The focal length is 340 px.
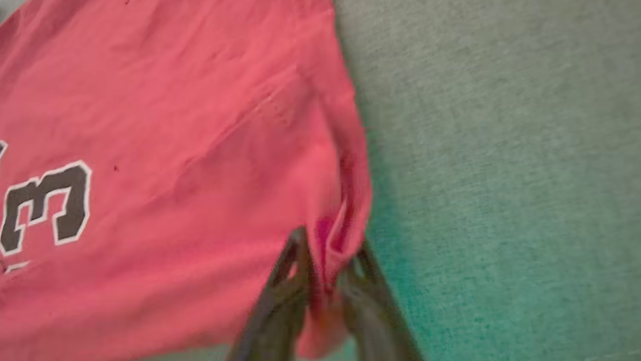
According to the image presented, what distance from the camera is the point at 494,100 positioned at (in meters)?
0.115

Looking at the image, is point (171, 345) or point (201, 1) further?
point (201, 1)

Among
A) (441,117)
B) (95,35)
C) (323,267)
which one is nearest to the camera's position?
(323,267)

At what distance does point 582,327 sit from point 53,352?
20.6 cm

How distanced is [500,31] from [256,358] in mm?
124

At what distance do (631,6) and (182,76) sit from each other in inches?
6.57

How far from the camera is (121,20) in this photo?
0.580 ft

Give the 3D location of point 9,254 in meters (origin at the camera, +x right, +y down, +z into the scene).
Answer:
(-0.168, 0.040, 0.181)

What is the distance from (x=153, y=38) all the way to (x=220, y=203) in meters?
0.095

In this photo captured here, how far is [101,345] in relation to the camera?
14.3 cm

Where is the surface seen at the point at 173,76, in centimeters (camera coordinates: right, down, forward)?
(-6.6, -4.7, 15.5)

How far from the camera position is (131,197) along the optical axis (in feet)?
0.482

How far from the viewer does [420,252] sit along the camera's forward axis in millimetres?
119

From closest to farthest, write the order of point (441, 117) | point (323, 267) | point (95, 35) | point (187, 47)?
point (323, 267), point (441, 117), point (187, 47), point (95, 35)

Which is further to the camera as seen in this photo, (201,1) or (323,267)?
(201,1)

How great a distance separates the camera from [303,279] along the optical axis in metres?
0.081

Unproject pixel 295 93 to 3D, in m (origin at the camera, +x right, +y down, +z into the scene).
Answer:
(-0.009, -0.030, 0.119)

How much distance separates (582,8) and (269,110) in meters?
0.109

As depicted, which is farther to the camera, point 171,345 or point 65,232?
point 65,232

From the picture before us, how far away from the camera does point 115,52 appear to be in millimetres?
174

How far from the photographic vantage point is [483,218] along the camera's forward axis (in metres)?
0.113

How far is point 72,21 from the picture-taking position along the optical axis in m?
0.200

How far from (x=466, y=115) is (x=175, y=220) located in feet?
0.378
